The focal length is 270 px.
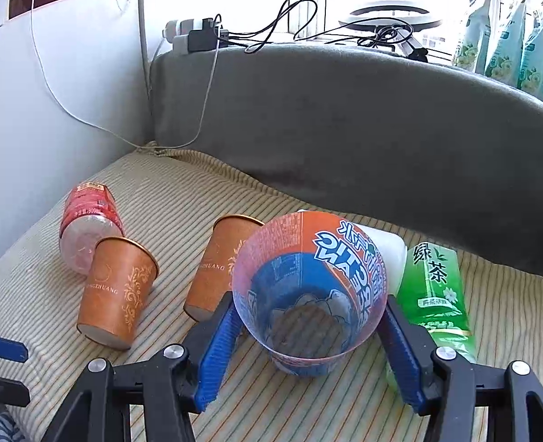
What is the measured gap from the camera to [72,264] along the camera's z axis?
9.74 inches

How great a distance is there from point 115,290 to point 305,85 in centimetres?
31.2

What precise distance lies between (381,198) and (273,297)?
254 mm

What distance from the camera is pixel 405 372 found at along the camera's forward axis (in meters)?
0.070

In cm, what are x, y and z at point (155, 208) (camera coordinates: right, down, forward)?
(-16.8, -1.8, 37.1)

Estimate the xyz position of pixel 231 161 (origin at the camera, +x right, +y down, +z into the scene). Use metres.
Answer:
(-0.069, -0.101, 0.458)

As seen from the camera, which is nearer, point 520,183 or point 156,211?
point 520,183

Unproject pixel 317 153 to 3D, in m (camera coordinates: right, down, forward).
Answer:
(0.062, -0.092, 0.365)

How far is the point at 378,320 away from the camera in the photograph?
0.093 meters

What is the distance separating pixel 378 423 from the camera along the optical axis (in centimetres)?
14.5

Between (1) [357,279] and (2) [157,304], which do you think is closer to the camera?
(1) [357,279]

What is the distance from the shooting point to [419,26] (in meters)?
0.381

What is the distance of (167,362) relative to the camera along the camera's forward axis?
0.071m

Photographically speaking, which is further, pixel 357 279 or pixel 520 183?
pixel 520 183

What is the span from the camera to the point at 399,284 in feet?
0.605

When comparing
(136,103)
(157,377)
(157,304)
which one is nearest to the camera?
(157,377)

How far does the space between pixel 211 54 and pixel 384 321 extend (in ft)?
1.449

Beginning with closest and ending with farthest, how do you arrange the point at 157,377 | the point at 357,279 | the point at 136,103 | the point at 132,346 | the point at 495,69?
the point at 157,377
the point at 357,279
the point at 132,346
the point at 495,69
the point at 136,103

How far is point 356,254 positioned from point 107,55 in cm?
61.4

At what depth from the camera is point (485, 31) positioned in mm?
256

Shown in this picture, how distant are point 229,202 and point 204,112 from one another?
0.602 feet

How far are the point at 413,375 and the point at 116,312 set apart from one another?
20.9cm

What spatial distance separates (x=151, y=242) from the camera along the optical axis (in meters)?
0.317
